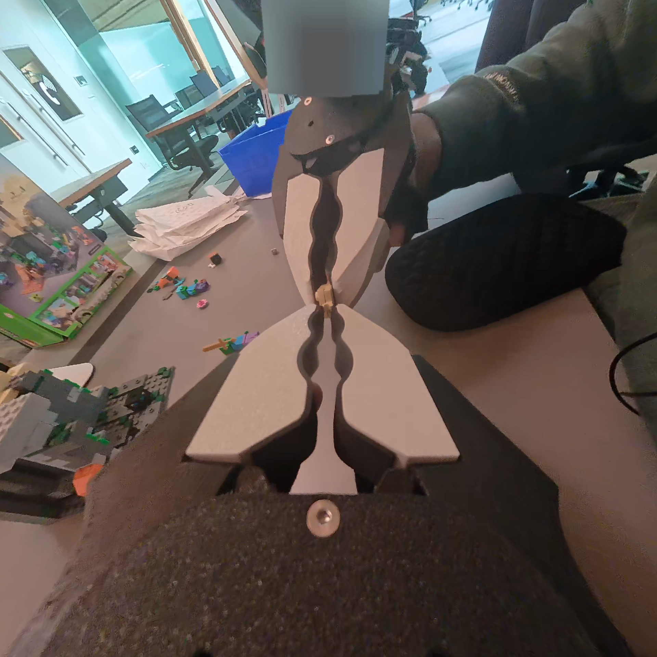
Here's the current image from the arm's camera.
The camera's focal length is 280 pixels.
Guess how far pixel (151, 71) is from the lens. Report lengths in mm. 4615 mm
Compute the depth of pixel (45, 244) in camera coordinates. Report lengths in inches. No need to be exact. 17 in
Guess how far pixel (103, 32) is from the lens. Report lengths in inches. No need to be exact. 165 in
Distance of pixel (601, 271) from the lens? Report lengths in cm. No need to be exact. 21 cm
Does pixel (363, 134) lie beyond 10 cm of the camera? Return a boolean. True
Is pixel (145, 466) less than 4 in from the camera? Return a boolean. True
